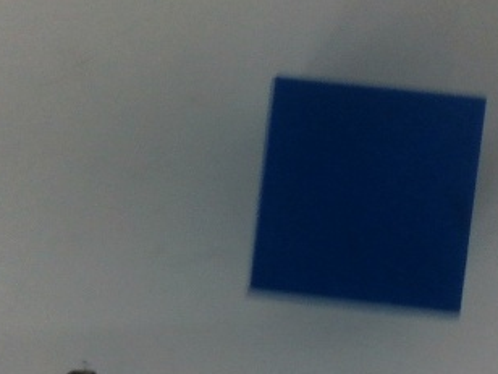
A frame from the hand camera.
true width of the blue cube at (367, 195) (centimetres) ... 4.9
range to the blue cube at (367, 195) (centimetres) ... 16.6
